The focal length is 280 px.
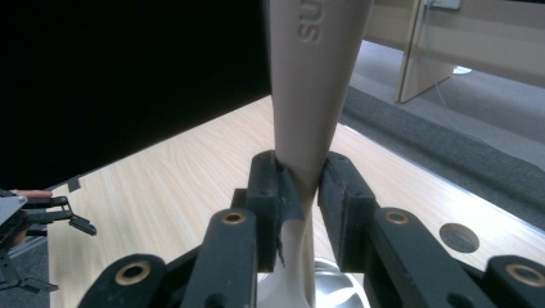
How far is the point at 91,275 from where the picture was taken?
415 millimetres

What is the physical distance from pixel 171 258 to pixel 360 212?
412 millimetres

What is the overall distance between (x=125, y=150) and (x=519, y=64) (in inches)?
64.55

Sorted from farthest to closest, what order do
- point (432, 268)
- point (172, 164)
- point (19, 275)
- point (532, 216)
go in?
point (532, 216), point (172, 164), point (19, 275), point (432, 268)

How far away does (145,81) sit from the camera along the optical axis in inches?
27.29

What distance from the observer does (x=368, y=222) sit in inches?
2.93

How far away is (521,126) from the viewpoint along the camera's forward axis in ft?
5.07

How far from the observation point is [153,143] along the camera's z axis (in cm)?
75.3

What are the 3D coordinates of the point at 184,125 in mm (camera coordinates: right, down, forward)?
(-250, -82, 797)

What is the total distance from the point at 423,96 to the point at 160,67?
175.3cm

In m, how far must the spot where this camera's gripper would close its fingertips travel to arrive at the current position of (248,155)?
0.46

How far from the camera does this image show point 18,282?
0.34 m

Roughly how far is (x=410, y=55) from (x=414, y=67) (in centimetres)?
9.8

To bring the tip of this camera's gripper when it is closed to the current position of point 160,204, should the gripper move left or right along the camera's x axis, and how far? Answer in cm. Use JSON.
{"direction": "left", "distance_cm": 21.0}

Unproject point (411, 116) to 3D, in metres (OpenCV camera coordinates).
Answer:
(0.868, -0.234, 1.727)

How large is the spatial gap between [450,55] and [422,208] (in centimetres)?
140.3

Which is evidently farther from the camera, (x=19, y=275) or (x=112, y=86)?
(x=112, y=86)

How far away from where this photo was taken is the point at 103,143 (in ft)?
2.33

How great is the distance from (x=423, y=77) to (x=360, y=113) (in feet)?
1.50

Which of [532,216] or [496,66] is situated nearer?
[532,216]

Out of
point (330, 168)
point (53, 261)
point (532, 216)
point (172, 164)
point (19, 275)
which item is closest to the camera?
point (330, 168)

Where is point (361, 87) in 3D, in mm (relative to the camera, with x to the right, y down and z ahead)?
(659, -485, 2050)

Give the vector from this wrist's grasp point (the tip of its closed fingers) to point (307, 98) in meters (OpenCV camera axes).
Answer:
(0.001, -0.021, -0.039)

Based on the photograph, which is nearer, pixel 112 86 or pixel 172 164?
pixel 172 164

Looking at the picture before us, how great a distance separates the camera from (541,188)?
4.051 ft

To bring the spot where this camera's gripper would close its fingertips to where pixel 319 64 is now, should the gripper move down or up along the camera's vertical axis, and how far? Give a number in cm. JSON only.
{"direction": "up", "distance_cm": 2.8}

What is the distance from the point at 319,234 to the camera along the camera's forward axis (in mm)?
422
